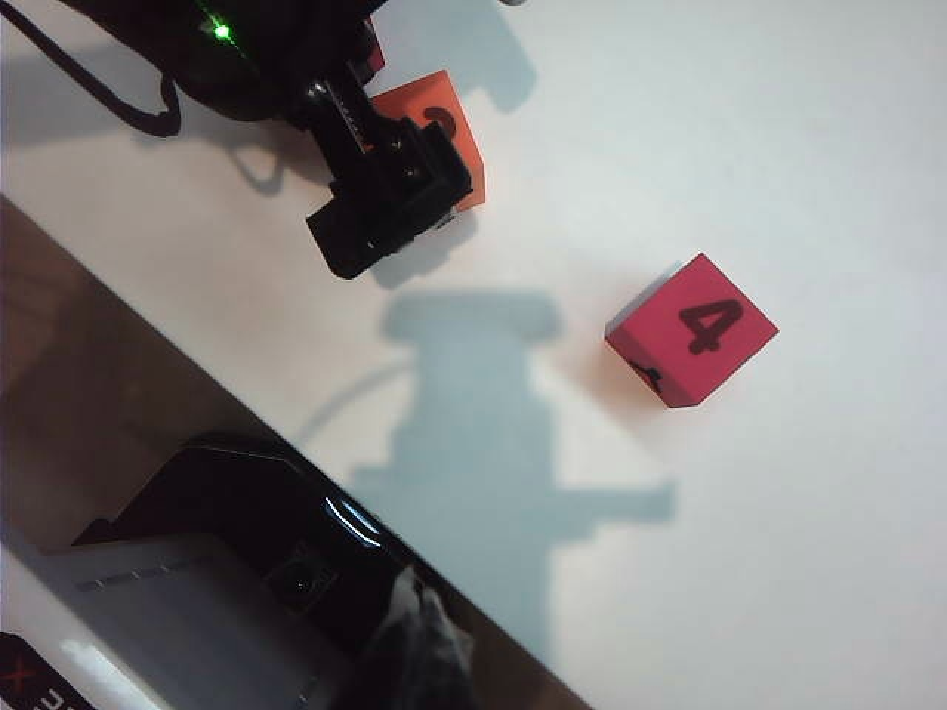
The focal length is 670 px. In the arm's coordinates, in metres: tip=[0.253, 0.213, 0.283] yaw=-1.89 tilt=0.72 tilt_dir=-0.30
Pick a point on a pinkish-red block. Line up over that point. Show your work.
Pinkish-red block: pixel (699, 329)
Going straight down, the gripper lands at: (475, 506)
Gap right in the image ≈ 0.102 m
Gap up in the image ≈ 0.084 m
Image right, in the arm's axes = (cos(yaw), sin(yaw)) = (cos(-1.89), sin(-1.89)) = (-0.314, -0.949)
Image up, in the arm's axes = (-sin(yaw), cos(yaw)) = (0.949, -0.314)
Move = gap right × image right + gap up × image up = 0.102 × (-0.314, -0.949) + 0.084 × (0.949, -0.314) = (0.048, -0.123) m
Target = tip + move = (0.253, 0.213) + (0.048, -0.123) = (0.301, 0.090) m
Length of the move = √(0.048² + (-0.123)²) = 0.132 m
Already lined up (within 0.02 m)? 0.132 ≥ 0.02, so no
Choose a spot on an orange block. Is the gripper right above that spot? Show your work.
Orange block: pixel (429, 99)
Going straight down, the gripper lands at: (475, 506)
Gap right in the image ≈ -0.024 m
Gap up in the image ≈ 0.191 m
Image right, in the arm's axes = (cos(yaw), sin(yaw)) = (cos(-1.89), sin(-1.89)) = (-0.314, -0.949)
Image up, in the arm's axes = (-sin(yaw), cos(yaw)) = (0.949, -0.314)
Move = gap right × image right + gap up × image up = -0.024 × (-0.314, -0.949) + 0.191 × (0.949, -0.314) = (0.189, -0.037) m
Target = tip + move = (0.253, 0.213) + (0.189, -0.037) = (0.442, 0.176) m
Length of the move = √(0.189² + (-0.037)²) = 0.193 m
Lined up (within 0.02 m)? 0.193 ≥ 0.02, so no
